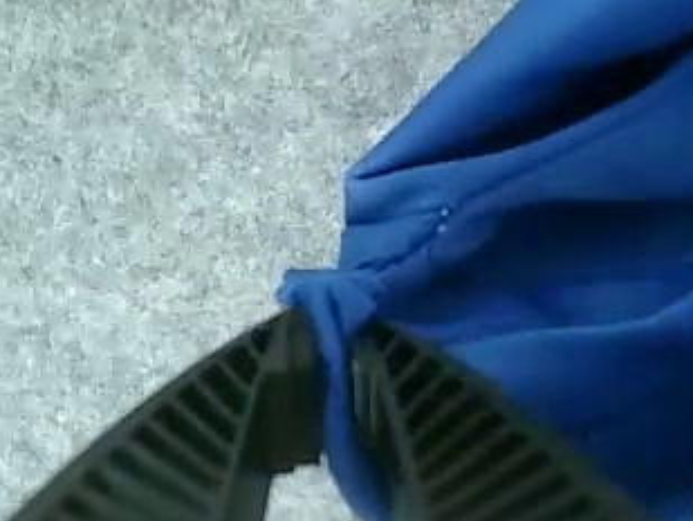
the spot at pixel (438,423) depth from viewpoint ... 11.2 centimeters
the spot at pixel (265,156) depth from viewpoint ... 23.4 centimeters
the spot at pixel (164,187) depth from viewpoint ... 24.5 centimeters
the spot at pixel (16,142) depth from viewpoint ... 25.7 centimeters
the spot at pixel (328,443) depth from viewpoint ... 12.8 centimeters
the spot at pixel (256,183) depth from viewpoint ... 23.6 centimeters
